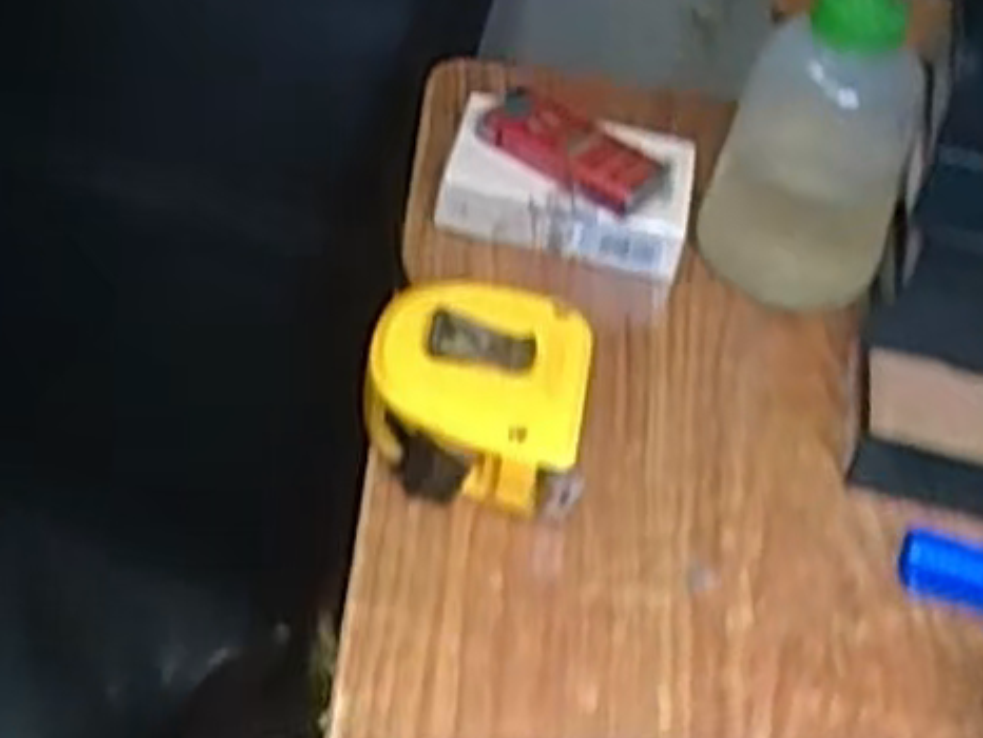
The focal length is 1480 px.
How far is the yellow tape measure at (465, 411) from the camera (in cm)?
45.6
